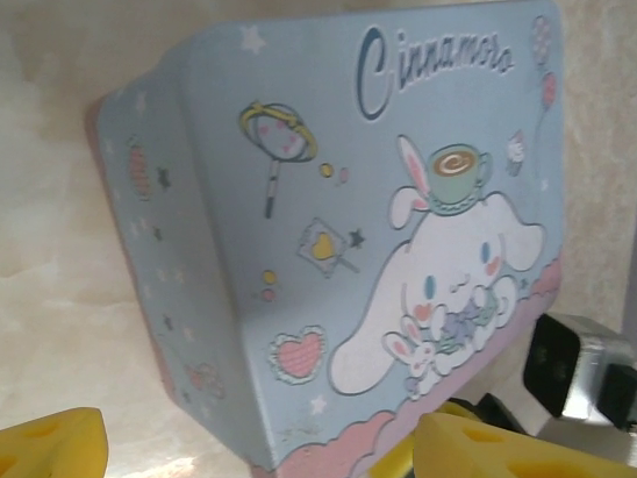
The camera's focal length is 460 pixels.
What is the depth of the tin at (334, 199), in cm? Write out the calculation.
Real size ≈ 12.6 cm
Edge pixels: (320, 17), (356, 477)
Size in pixels = √((356 - 320)² + (477 - 17)²) = 461 px
Distance = focal length · real size / size in pixels = 460 · 12.6 / 461 = 12.6 cm
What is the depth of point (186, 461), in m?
0.19
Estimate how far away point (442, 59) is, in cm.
13.4
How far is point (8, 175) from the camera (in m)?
0.14
